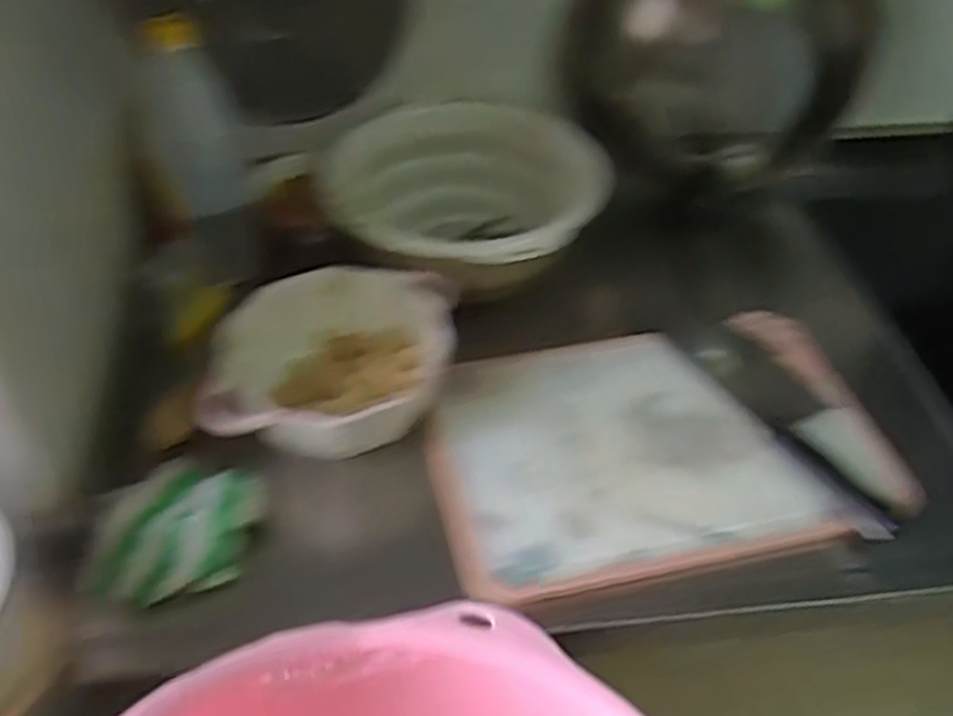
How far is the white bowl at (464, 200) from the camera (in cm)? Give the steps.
Edges: (315, 186), (615, 186)
Actual size ≈ 30.3 cm
Size in the image = 615 - 315 = 300 px
Focal length ≈ 890 px
Depth = focal length × actual size / size in the image = 890 × 30.3 / 300 = 89.9 cm
